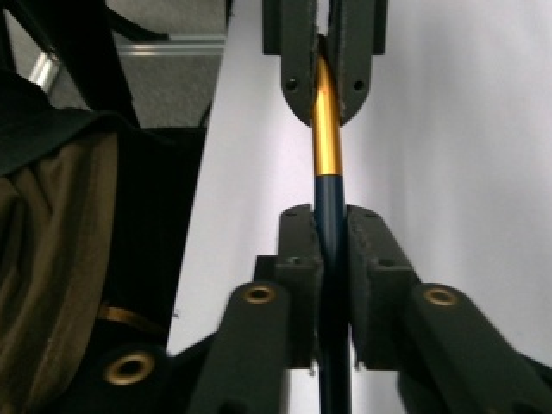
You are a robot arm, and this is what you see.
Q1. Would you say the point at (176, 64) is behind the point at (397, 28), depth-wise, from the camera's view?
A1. Yes.

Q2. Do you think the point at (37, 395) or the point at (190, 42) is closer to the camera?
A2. The point at (37, 395).

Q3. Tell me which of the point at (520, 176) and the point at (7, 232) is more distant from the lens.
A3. The point at (7, 232).

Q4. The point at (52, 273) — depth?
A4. 26.5 cm.

